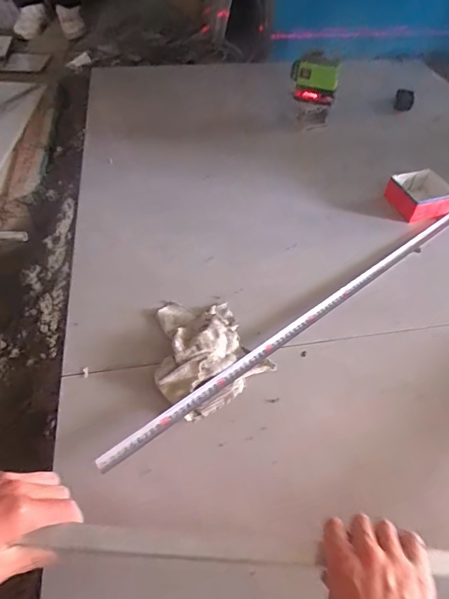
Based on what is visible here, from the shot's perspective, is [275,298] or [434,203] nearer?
[275,298]

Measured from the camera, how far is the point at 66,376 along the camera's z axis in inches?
25.22

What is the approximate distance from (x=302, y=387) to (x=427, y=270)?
1.240ft

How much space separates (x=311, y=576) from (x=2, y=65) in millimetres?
1865

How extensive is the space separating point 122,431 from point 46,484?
0.497 ft

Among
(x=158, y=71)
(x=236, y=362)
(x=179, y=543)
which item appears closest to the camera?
(x=179, y=543)

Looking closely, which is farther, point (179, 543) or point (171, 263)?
point (171, 263)

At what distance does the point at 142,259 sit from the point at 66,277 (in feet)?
0.463

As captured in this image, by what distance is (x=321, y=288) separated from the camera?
753 mm

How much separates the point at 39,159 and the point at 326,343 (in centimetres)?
85.9

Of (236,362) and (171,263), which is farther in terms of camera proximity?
(171,263)

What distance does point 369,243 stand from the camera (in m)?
0.854

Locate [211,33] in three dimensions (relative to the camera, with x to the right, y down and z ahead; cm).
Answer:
(-4.8, -97.3, 153.0)

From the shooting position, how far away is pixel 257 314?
0.720 metres

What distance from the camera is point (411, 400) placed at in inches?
24.68

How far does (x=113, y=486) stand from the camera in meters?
0.516

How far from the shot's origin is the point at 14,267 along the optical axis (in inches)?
32.42

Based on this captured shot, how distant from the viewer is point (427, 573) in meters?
0.351

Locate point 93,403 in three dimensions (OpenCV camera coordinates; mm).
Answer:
(-188, 149, 606)

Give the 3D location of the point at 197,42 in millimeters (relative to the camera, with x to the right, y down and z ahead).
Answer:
(-101, -966, 1572)

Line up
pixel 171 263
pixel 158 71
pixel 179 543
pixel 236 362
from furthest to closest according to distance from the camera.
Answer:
pixel 158 71, pixel 171 263, pixel 236 362, pixel 179 543

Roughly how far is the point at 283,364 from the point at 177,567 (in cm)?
30.8

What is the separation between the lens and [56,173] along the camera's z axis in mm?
1030
